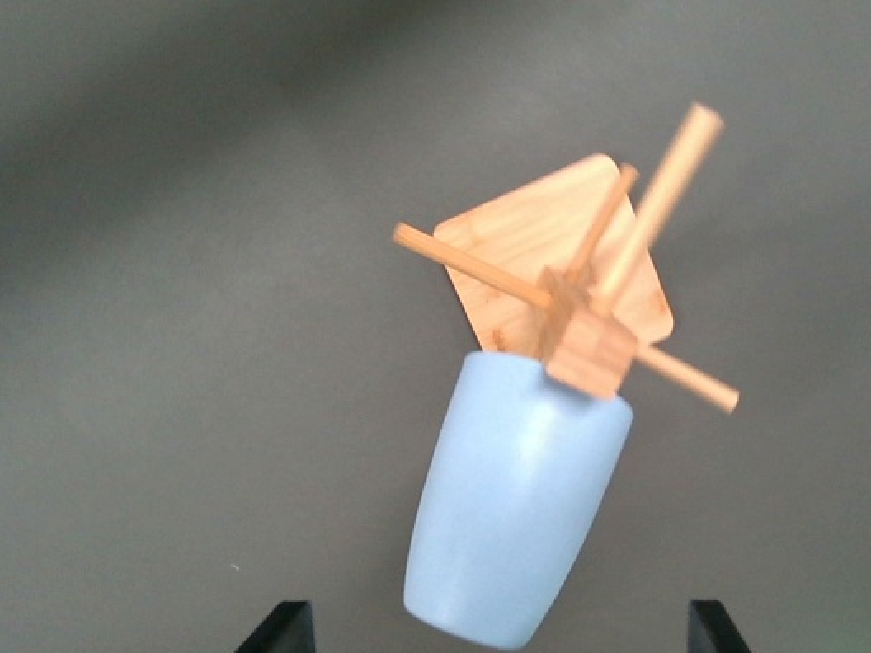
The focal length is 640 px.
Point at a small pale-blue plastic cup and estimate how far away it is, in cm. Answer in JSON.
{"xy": [528, 449], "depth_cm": 22.9}
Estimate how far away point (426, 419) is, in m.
0.579
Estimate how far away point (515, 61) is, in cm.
51.3
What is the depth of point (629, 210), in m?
0.535
